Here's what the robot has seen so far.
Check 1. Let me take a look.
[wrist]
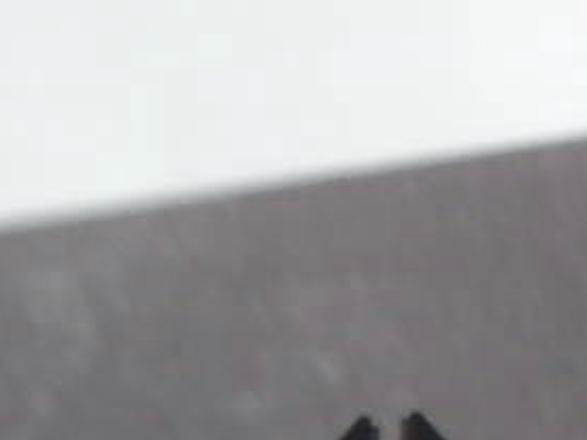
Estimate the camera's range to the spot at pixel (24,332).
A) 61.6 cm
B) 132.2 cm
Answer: A)
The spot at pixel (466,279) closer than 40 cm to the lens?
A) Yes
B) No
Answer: B)
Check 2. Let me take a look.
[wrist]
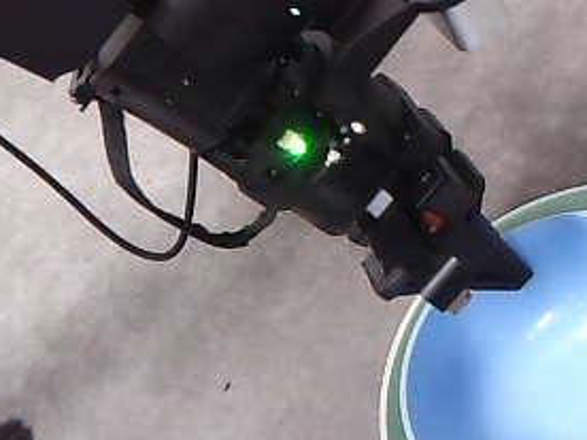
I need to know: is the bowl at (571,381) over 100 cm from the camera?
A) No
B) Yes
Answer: A)
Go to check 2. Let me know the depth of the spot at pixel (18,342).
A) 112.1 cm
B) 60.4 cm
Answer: B)
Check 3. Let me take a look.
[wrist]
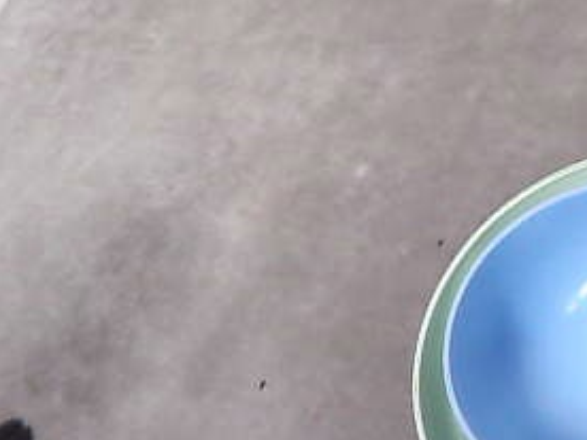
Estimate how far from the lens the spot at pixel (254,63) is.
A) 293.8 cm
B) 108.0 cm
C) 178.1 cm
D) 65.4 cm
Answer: D)
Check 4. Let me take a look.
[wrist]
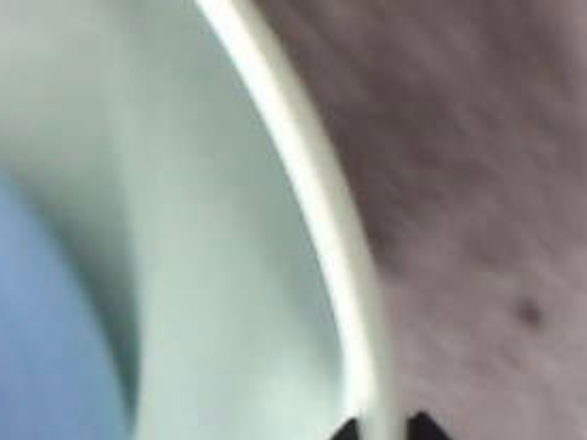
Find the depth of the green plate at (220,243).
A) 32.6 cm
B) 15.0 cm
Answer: B)
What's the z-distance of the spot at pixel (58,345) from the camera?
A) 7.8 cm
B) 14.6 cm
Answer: B)
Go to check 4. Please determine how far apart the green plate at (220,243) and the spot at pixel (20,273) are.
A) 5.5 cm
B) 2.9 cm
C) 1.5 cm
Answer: B)
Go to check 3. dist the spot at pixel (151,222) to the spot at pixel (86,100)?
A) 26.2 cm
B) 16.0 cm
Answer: B)
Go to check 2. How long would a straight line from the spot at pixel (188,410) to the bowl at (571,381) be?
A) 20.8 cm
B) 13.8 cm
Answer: A)
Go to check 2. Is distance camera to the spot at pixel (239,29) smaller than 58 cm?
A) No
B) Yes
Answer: B)
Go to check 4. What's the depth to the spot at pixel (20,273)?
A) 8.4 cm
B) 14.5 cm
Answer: B)
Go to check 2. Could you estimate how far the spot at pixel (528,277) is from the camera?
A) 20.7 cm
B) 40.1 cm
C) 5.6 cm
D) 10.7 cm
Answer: B)
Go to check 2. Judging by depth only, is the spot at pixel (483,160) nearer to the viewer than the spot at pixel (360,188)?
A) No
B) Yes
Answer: A)
